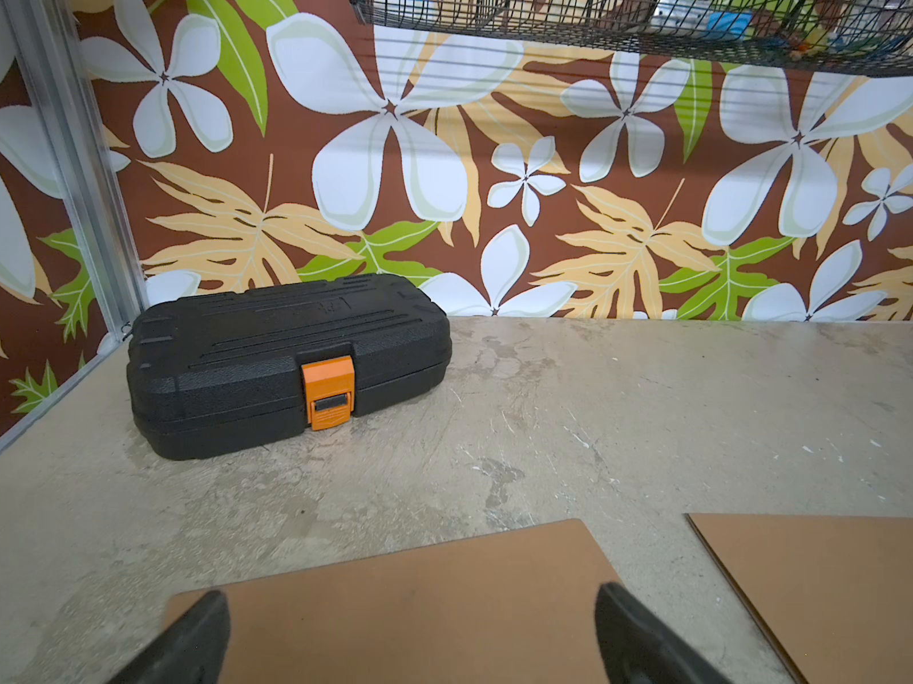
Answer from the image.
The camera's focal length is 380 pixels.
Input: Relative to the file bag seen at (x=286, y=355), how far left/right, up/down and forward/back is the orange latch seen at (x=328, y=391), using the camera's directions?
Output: right: 26 mm, down: 25 mm, forward: 12 mm
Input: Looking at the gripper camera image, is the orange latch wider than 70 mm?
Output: no
